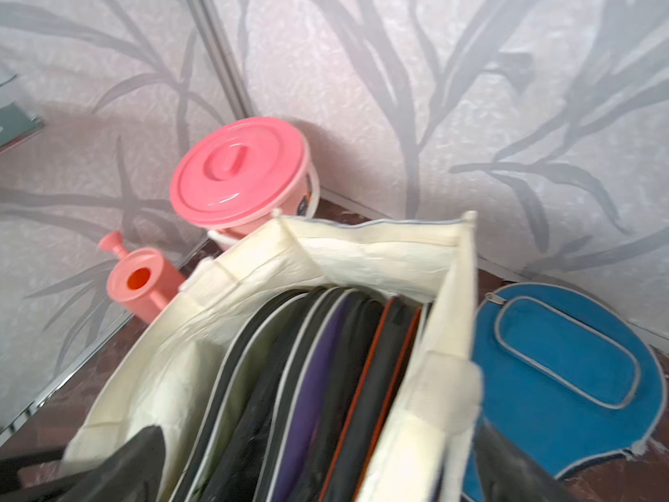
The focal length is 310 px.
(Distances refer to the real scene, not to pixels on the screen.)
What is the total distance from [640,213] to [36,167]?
0.791 meters

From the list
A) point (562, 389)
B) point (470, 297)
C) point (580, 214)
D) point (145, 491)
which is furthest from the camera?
point (580, 214)

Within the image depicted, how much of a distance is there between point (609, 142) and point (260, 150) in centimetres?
40.9

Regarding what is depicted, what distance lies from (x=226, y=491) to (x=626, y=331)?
47.5 cm

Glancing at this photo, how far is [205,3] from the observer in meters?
0.526

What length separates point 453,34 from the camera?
0.354 meters

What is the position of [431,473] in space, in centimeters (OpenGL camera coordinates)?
(5.0, -10.7, -16.2)

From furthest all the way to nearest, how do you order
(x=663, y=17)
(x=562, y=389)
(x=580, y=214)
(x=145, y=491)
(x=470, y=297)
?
(x=580, y=214), (x=562, y=389), (x=663, y=17), (x=470, y=297), (x=145, y=491)

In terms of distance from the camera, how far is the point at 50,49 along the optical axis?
0.417m

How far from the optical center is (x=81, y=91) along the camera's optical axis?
0.461 metres

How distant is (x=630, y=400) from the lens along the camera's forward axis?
0.349 m

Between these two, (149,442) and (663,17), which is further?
(663,17)

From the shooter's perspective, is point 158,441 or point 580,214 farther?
point 580,214

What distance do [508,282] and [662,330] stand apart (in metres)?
0.181

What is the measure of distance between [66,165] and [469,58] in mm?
592

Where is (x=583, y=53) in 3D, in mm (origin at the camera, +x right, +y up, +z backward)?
(224, 166, -302)

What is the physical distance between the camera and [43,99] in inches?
16.97

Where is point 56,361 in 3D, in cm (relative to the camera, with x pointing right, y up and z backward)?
(-54.0, -19.9, -57.0)

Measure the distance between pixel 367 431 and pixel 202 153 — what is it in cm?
43.3

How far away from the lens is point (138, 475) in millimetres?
77

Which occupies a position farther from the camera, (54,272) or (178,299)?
(54,272)

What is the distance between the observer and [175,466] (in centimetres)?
26.2

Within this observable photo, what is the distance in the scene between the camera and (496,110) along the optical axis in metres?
0.379
